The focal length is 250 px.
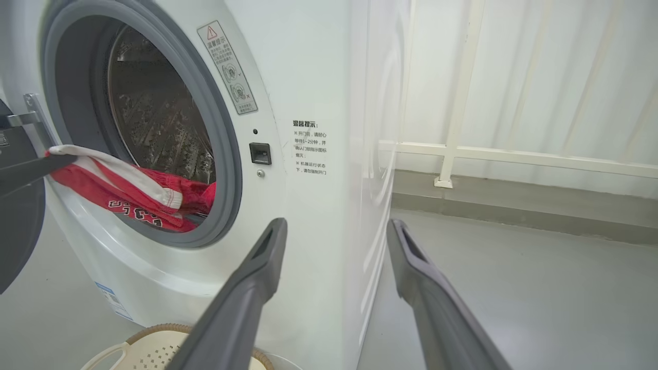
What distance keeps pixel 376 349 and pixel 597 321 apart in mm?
527

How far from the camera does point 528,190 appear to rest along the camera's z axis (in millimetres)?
949

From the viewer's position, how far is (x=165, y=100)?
0.56 metres

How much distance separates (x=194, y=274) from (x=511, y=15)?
3.594 feet

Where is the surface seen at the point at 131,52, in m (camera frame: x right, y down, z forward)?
(-0.323, -0.219, 0.401)

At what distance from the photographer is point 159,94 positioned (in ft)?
1.78

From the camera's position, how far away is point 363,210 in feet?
0.93

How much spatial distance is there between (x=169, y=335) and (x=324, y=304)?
326mm

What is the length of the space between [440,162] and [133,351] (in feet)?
3.48

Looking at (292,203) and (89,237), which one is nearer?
(292,203)

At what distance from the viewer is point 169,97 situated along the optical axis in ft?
1.87

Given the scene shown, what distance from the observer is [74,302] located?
0.65 meters

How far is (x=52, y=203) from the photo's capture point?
0.43m

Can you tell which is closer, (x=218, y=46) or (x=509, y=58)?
(x=218, y=46)

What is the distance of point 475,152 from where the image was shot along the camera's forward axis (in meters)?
0.90

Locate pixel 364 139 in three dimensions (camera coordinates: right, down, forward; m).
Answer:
(0.035, -0.042, 0.232)

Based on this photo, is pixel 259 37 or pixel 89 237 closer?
pixel 259 37

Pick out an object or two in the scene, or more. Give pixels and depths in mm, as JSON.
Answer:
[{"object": "white railing", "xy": [462, 148], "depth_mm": 911}]
